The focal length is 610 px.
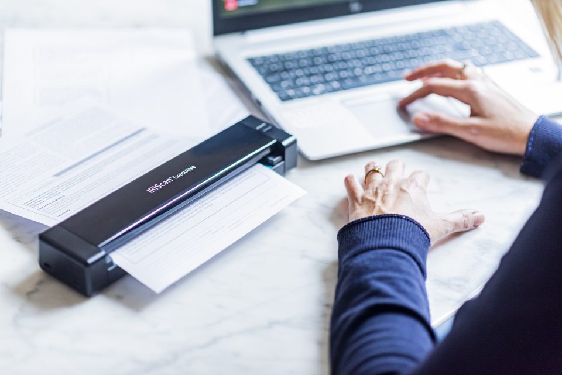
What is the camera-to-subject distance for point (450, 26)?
1163mm

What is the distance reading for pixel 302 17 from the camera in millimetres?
1102

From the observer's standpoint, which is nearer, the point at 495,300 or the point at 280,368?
the point at 495,300

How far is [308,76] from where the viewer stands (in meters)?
1.01

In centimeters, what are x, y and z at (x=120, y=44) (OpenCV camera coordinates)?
(-29, -26, 110)

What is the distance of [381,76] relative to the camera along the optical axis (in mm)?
1033

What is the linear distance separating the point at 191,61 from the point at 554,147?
23.8 inches

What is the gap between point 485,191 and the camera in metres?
0.85

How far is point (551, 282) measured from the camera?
1.50 feet

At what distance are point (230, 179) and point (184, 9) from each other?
1.97ft

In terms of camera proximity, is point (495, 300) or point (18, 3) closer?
point (495, 300)

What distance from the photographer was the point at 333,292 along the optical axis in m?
0.68

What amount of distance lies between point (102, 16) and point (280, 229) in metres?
0.67

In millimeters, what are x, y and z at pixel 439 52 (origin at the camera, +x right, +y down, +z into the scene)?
(285, -241, 1098)

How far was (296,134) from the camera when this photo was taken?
0.90m

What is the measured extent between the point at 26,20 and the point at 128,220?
665mm

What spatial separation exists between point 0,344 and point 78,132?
351 millimetres

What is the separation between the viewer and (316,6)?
1.10 metres

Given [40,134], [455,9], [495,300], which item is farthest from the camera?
[455,9]

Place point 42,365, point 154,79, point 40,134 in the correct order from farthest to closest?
point 154,79 → point 40,134 → point 42,365

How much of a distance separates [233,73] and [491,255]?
1.76 ft

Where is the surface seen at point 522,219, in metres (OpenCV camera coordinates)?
(0.32, 0.04, 0.81)

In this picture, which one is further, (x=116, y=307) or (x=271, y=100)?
(x=271, y=100)
